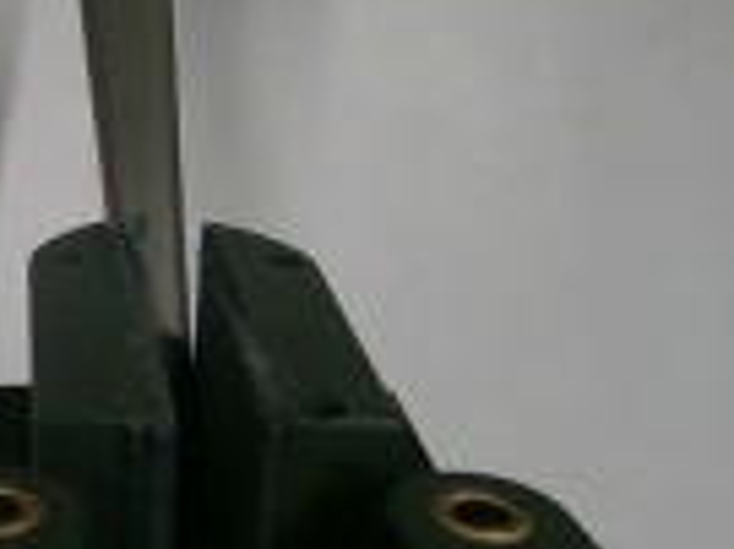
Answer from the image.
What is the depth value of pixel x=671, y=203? Around 0.233 m.
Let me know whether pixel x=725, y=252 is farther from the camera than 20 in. No.
